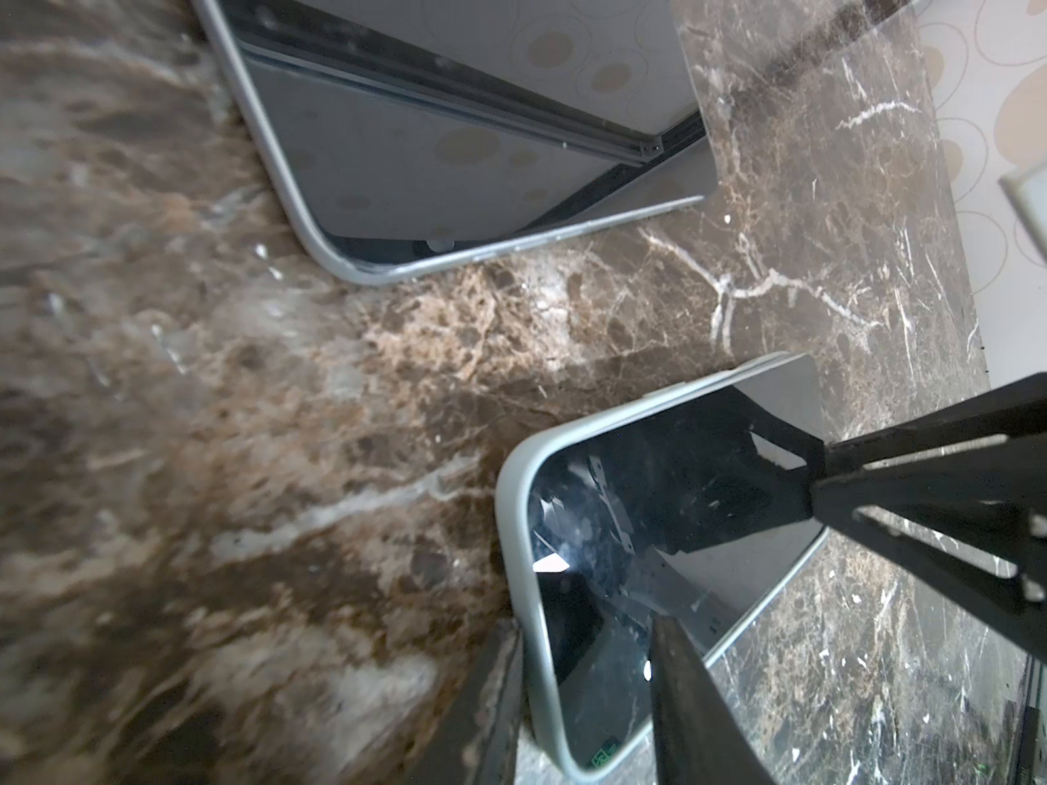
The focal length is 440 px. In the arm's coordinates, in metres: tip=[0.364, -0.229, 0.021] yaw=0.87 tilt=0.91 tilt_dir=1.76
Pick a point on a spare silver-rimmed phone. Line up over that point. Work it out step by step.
Spare silver-rimmed phone: at (440, 171)
Going straight down, the gripper lands at: (565, 639)
Error right in the picture ≈ -0.035 m
Error up in the picture ≈ 0.094 m
Picture right, in the arm's axes = (cos(yaw), sin(yaw)) = (cos(0.87), sin(0.87)) = (0.645, 0.764)
Picture up, in the arm's axes = (-sin(yaw), cos(yaw)) = (-0.764, 0.645)
Move = error right × picture right + error up × picture up = -0.035 × (0.645, 0.764) + 0.094 × (-0.764, 0.645) = (-0.094, 0.034) m
Goal = tip + move = (0.364, -0.229) + (-0.094, 0.034) = (0.270, -0.195) m
Distance to move = √((-0.094)² + 0.034²) = 0.100 m
Lined up before the move (within 0.02 m)? 0.100 ≥ 0.02, so no
